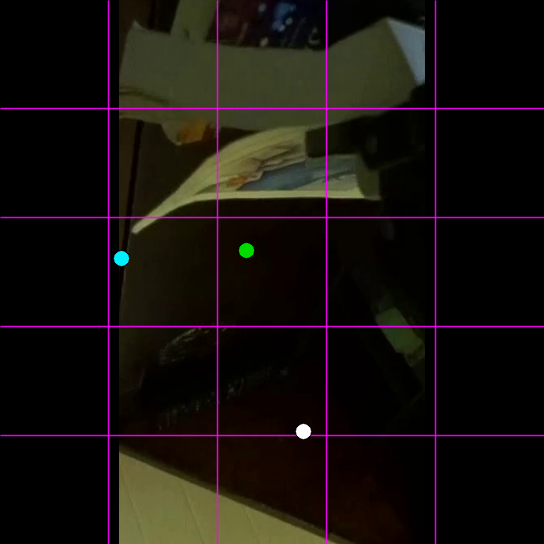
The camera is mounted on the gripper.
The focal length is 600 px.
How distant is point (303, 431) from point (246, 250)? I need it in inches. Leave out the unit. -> 11.0
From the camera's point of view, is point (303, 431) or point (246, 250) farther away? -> point (303, 431)
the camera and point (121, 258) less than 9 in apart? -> no
